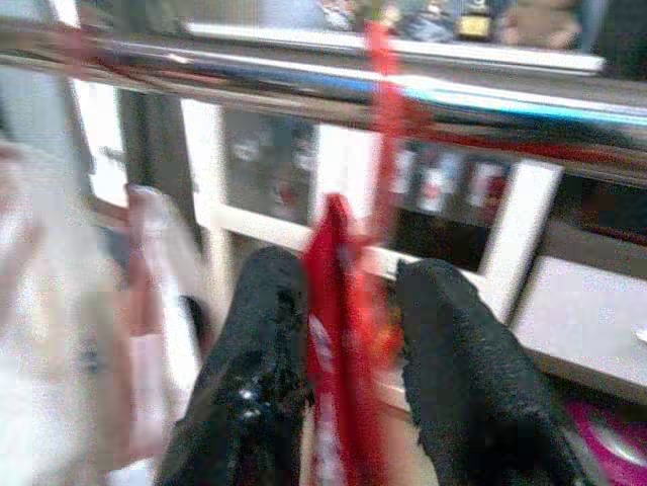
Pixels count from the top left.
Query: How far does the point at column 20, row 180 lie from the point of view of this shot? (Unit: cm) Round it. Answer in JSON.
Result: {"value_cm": 32}
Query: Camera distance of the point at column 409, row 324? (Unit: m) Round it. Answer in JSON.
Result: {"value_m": 0.09}
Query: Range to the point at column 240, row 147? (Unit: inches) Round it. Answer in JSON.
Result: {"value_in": 39}
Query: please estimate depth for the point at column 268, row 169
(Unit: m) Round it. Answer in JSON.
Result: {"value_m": 0.99}
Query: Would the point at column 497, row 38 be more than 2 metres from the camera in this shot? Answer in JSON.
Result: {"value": false}
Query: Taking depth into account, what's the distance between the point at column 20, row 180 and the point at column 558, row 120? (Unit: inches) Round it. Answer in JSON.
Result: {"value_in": 14}
